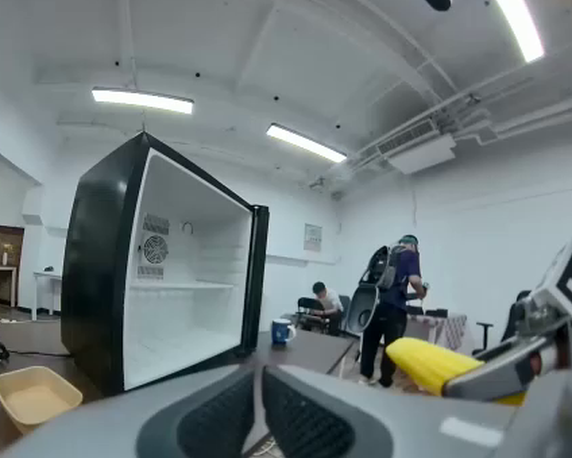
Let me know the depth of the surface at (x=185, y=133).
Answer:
3103 millimeters or so.
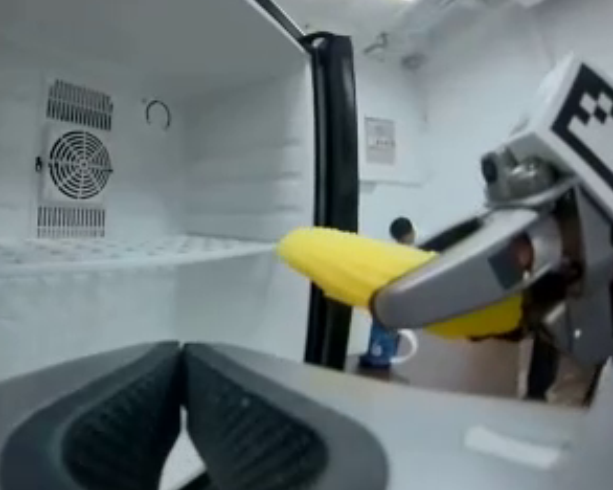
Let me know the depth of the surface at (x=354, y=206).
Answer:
405 millimeters or so.
